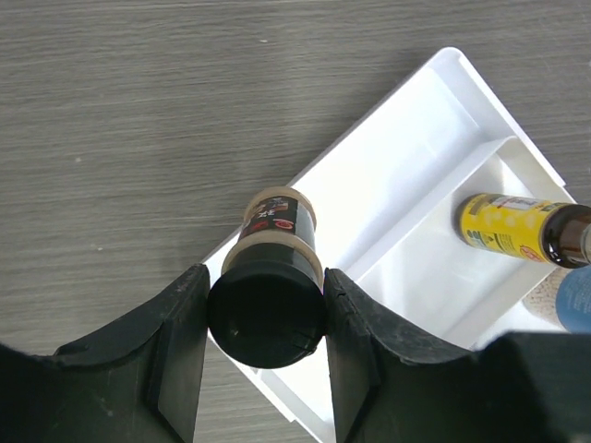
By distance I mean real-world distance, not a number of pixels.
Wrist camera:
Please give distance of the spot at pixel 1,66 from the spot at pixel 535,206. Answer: ~39.0 cm
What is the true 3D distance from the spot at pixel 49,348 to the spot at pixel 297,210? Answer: ~26.3 cm
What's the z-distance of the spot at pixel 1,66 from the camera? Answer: ~29.1 cm
